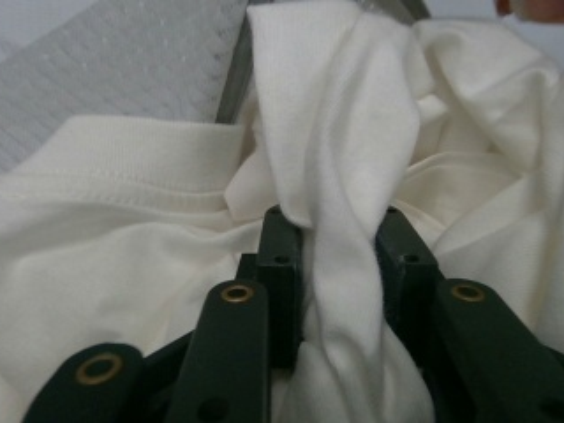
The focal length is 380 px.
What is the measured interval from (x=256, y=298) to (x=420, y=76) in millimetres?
77

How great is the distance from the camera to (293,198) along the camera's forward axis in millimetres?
93

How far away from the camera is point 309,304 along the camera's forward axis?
0.259ft

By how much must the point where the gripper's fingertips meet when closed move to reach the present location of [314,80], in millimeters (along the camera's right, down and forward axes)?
(-4, -42, -13)

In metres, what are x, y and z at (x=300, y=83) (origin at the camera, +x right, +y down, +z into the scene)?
(0.005, -0.033, 0.100)

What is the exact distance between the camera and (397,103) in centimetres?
9.5

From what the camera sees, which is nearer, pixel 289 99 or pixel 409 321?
pixel 409 321

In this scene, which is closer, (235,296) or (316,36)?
(235,296)

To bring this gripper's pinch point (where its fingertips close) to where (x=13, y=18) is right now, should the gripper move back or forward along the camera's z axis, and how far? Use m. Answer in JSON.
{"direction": "forward", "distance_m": 0.151}

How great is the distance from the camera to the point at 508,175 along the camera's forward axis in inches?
4.27

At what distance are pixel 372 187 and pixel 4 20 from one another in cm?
29.9

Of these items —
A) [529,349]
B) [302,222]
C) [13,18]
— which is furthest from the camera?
[13,18]

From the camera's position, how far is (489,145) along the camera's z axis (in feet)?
0.364

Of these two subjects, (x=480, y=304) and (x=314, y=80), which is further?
(x=314, y=80)

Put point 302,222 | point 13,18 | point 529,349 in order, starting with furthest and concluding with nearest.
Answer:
1. point 13,18
2. point 302,222
3. point 529,349

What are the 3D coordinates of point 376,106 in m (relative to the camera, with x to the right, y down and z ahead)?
(0.024, -0.026, 0.096)

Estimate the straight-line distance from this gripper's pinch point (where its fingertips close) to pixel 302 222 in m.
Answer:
0.025

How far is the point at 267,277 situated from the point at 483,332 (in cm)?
3.9

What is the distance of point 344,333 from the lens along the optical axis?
69 millimetres

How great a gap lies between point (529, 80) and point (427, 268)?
0.223ft

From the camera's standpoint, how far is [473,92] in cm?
10.5

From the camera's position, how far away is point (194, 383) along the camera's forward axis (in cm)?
5.2

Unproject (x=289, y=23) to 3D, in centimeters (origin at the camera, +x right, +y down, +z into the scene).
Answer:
(0.2, -5.1, 10.3)

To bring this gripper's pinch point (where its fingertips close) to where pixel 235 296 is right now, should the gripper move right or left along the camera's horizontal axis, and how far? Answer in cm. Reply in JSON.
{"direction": "left", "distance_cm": 2.1}

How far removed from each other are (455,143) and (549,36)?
0.764 feet

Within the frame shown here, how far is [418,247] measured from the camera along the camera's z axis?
79 millimetres

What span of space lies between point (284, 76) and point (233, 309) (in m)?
0.062
